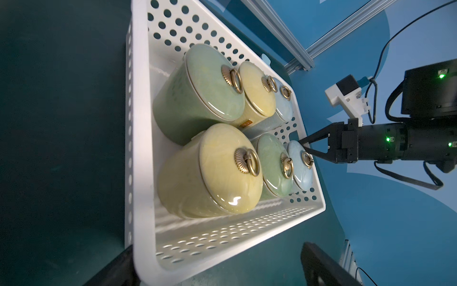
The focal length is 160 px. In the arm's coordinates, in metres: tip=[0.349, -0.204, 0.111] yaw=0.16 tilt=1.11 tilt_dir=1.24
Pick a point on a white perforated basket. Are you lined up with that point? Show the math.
White perforated basket: at (178, 246)
Spot straight below the gripper: (164, 242)
Gap right in the image ≈ 0.009 m
Gap up in the image ≈ -0.003 m
Image right, in the arm's axes = (cos(yaw), sin(yaw)) = (cos(0.16), sin(0.16)) = (0.987, 0.159)
Image up, in the arm's axes = (-sin(yaw), cos(yaw)) = (-0.159, 0.987)
Move = gap right × image right + gap up × image up = 0.009 × (0.987, 0.159) + (-0.003) × (-0.159, 0.987) = (0.009, -0.002) m
New position = tip + move = (0.349, -0.204) + (0.009, -0.002) = (0.358, -0.206) m
Length of the move = √(0.009² + (-0.002)²) = 0.009 m
Lined up (within 0.02 m)? 0.009 < 0.02, so yes
